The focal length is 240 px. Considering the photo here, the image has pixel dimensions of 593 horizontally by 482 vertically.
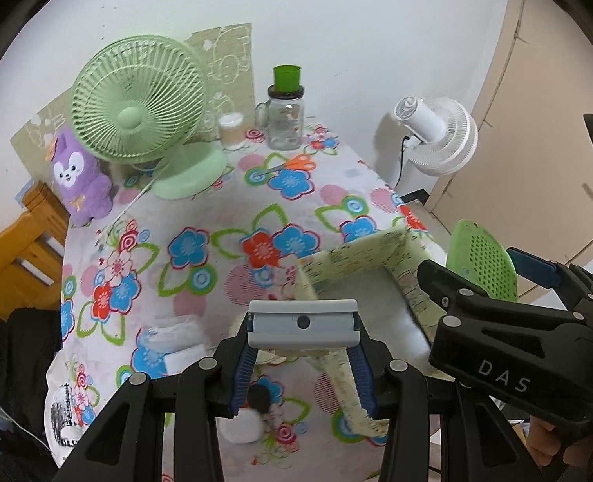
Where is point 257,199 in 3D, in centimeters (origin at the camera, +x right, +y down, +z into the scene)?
(-7.0, -7.5, 42.8)

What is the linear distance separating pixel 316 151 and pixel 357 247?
0.323m

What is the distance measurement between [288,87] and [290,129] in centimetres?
9.4

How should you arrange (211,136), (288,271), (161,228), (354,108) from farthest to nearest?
(354,108)
(211,136)
(161,228)
(288,271)

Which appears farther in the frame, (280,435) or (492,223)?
(492,223)

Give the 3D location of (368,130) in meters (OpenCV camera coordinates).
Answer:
(0.256, -0.401, 0.773)

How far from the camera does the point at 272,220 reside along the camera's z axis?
402 mm

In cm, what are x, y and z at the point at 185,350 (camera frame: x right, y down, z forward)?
(-13.2, 12.7, 24.1)

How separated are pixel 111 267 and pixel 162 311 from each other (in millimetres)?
157

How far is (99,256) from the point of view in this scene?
356 mm

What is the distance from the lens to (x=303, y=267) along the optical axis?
0.822 feet

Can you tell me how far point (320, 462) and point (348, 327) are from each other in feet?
0.865

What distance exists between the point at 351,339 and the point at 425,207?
62.45 inches

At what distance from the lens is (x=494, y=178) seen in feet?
2.876

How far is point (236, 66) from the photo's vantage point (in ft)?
1.383

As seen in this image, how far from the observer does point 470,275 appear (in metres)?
0.115

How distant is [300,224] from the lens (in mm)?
397

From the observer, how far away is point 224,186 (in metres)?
0.448

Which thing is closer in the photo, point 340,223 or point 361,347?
point 361,347

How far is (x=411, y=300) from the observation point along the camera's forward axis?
0.968ft

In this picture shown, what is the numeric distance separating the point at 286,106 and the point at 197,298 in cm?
38.4

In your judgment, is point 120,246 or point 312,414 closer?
point 312,414

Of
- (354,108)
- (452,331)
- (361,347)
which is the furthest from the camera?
(354,108)
